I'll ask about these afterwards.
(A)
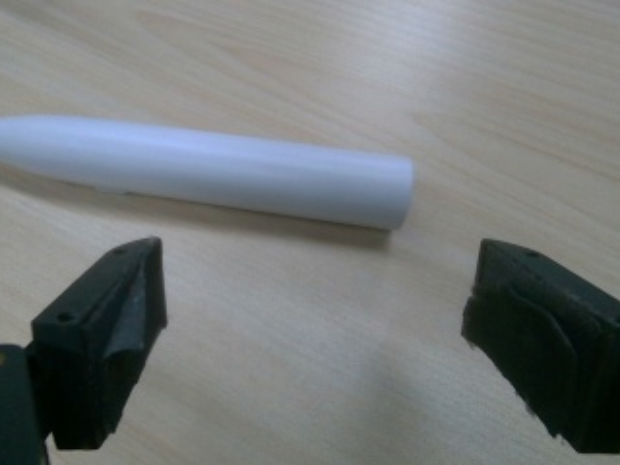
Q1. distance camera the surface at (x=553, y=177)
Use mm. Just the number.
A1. 180

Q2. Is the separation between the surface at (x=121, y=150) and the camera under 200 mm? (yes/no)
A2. Yes.

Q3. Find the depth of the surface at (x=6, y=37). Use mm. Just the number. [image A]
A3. 188

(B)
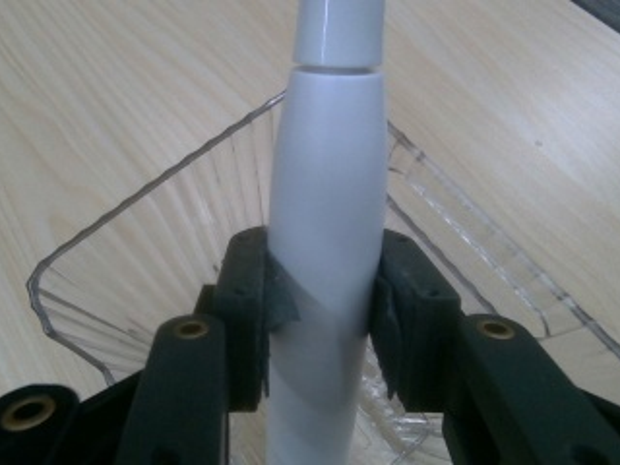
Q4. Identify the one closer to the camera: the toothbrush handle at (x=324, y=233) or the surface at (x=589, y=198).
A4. toothbrush handle at (x=324, y=233)

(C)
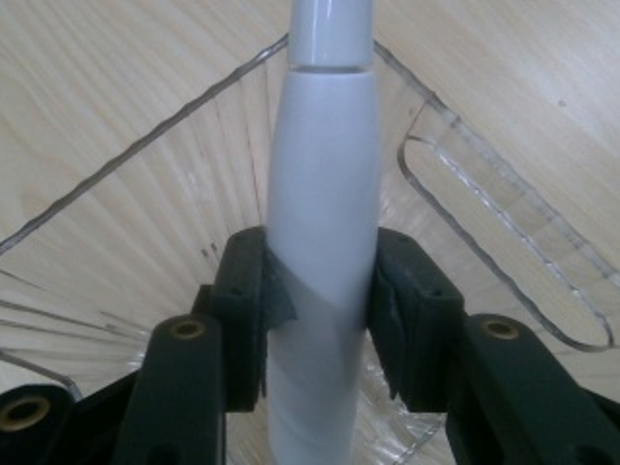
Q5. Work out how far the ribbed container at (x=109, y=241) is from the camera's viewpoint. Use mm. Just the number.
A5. 185

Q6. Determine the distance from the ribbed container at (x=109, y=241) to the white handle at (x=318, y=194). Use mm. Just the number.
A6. 140

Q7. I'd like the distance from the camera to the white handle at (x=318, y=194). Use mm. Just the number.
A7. 81

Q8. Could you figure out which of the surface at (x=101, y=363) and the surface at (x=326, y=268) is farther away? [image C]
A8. surface at (x=101, y=363)

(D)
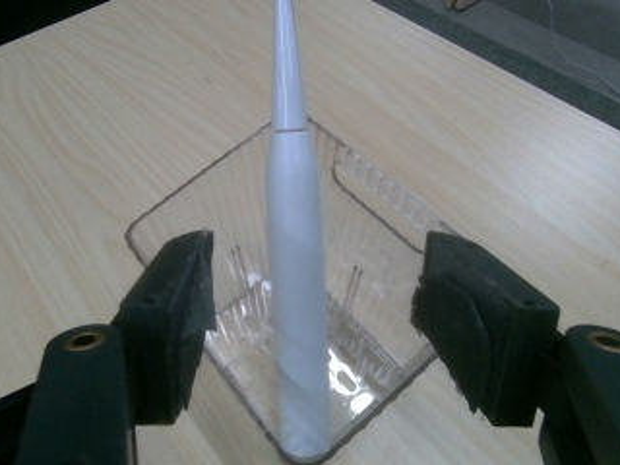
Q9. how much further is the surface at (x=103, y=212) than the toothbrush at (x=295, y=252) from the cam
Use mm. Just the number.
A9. 117

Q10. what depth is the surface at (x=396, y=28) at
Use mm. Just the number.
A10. 418

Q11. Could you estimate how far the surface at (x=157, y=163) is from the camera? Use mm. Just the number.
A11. 317

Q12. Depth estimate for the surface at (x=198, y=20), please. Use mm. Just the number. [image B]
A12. 267

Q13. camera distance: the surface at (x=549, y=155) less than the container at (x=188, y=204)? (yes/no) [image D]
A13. No.

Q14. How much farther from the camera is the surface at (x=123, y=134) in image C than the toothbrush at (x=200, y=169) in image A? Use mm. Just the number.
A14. 61

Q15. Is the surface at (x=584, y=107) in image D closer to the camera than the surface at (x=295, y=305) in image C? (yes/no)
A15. No.

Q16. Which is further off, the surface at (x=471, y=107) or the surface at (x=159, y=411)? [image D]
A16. surface at (x=471, y=107)

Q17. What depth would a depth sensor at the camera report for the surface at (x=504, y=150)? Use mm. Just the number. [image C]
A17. 212

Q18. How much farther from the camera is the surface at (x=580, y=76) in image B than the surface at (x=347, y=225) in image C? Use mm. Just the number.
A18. 191

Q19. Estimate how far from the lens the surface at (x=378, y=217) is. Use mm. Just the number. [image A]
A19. 147

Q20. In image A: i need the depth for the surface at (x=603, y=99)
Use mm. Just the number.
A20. 205

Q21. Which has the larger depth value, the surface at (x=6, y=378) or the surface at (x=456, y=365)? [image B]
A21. surface at (x=6, y=378)

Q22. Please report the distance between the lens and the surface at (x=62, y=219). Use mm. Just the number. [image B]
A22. 207

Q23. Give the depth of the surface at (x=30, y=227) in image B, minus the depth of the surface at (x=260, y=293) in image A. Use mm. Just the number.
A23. 62

